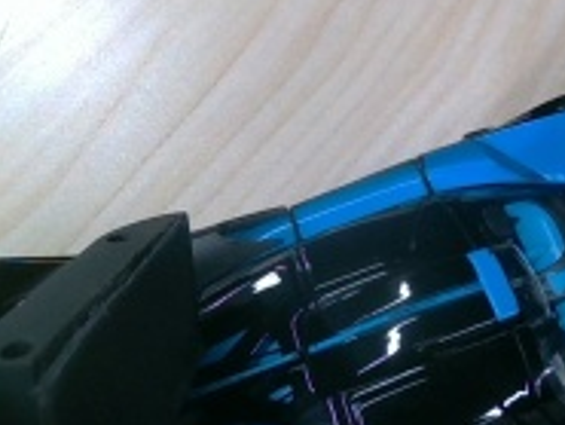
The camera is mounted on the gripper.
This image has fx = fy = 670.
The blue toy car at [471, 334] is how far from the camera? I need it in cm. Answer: Relative to the camera, the blue toy car at [471, 334] sits at a depth of 8.5 centimetres.
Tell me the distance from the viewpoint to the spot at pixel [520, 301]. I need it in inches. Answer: Along the camera's viewing axis, the spot at pixel [520, 301] is 3.4 inches out.
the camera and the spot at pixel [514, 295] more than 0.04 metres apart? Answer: yes
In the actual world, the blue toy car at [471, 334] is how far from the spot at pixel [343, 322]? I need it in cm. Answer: The distance of the blue toy car at [471, 334] from the spot at pixel [343, 322] is about 1.7 centimetres.
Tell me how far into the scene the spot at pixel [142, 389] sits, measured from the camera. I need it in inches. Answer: From where the picture was taken, the spot at pixel [142, 389] is about 3.1 inches away.
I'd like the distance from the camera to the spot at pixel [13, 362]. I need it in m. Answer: Along the camera's viewing axis, the spot at pixel [13, 362] is 0.065 metres out.
